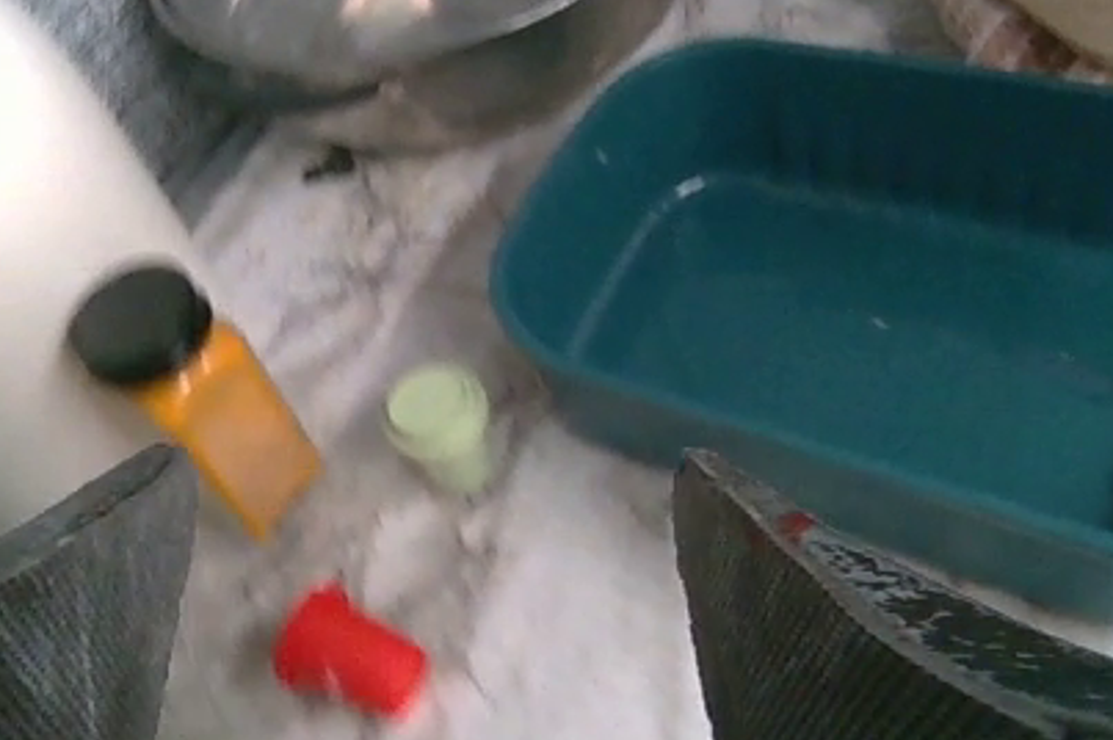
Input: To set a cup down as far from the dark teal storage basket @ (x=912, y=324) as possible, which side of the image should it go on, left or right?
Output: Left
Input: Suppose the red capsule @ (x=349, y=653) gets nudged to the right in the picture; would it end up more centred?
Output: Yes
